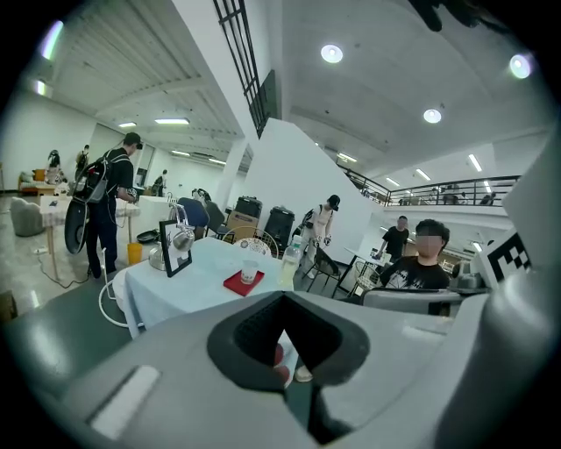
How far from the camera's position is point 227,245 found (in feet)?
2.781

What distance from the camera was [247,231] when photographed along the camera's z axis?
267.8 cm

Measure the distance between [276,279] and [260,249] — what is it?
26.19 inches

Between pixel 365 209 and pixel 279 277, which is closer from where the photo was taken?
pixel 279 277

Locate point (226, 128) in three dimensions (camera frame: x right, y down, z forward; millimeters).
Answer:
(-1406, -2486, 2770)

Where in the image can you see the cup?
(249, 270)

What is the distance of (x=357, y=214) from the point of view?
3.548 m

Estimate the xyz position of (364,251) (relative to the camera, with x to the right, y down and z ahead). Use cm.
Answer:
(348.8, 106.4, 505.6)

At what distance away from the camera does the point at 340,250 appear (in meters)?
3.585

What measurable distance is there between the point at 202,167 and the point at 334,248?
571.5 centimetres

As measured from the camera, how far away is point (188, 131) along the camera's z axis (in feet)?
9.663

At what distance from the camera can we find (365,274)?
5.474 feet

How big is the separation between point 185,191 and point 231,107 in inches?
173.45

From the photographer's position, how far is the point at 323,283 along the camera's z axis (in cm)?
226.6

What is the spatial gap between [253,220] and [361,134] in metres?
5.955

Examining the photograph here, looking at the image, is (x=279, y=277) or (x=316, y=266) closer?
(x=279, y=277)

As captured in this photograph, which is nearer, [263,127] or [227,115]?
[227,115]

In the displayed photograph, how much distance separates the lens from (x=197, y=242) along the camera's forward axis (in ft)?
2.341
